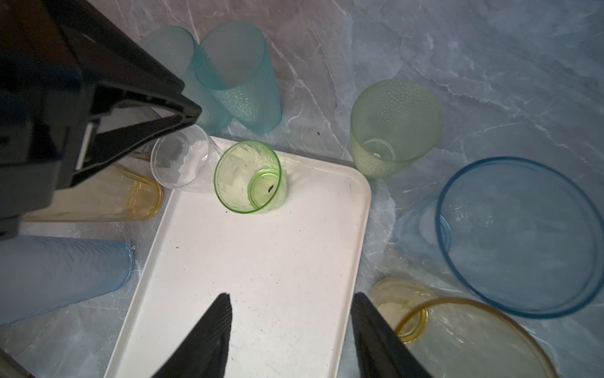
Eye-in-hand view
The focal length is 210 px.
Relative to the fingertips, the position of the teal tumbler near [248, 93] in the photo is higher.
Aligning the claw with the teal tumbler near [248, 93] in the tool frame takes 4.5 centimeters left and 6.5 centimeters up.
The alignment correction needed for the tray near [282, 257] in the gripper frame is 1.4 centimeters left and 11.5 centimeters down.
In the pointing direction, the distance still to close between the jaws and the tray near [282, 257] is 14.1 centimeters.
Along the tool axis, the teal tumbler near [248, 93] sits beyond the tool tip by 17.5 centimeters.
